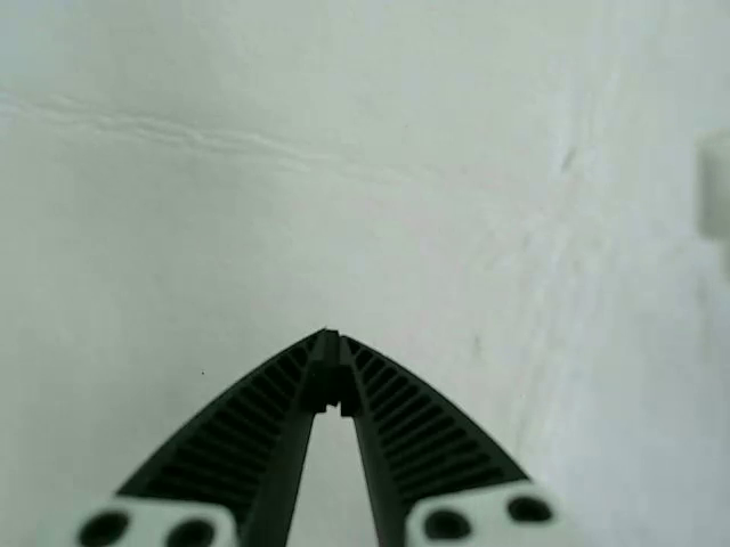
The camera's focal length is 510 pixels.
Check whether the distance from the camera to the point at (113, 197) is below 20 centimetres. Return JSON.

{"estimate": false}

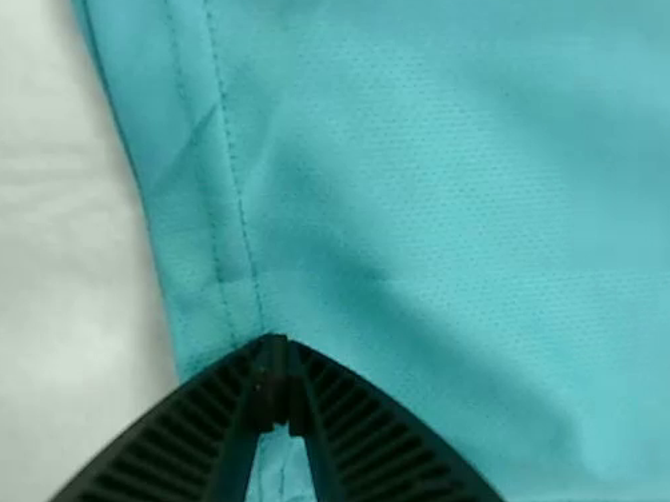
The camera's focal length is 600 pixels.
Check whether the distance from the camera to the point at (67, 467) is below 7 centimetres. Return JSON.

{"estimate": false}

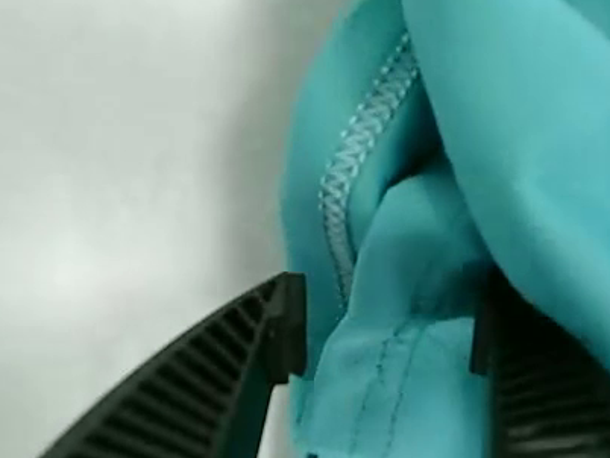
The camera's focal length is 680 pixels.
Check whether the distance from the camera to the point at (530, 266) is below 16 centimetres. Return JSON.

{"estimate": true}

